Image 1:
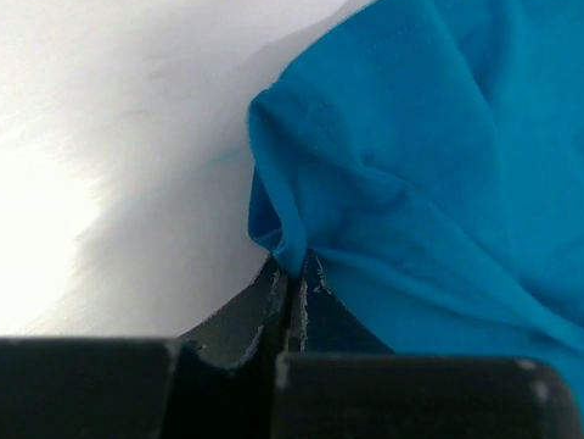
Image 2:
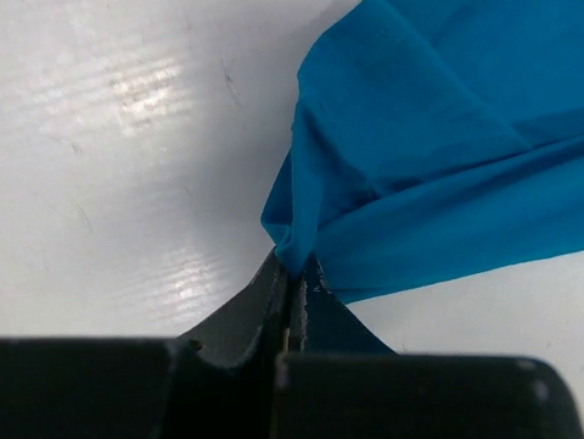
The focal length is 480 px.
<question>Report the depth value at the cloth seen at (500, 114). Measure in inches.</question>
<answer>7.6 inches</answer>
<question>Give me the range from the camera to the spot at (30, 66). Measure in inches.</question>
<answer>6.7 inches</answer>
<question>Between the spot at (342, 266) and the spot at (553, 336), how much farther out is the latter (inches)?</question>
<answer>1.4 inches</answer>
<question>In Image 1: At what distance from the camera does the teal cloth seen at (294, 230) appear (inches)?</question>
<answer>6.0 inches</answer>
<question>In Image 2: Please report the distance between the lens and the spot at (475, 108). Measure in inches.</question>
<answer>7.4 inches</answer>
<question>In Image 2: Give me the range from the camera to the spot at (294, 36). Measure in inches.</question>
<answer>7.0 inches</answer>
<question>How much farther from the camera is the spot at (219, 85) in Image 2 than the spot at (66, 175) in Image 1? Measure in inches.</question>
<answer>1.6 inches</answer>
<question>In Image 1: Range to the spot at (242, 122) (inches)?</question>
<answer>5.9 inches</answer>
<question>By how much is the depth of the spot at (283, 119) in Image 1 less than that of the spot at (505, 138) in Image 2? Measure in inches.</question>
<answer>1.6 inches</answer>
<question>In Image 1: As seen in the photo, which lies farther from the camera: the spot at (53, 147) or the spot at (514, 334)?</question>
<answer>the spot at (514, 334)</answer>
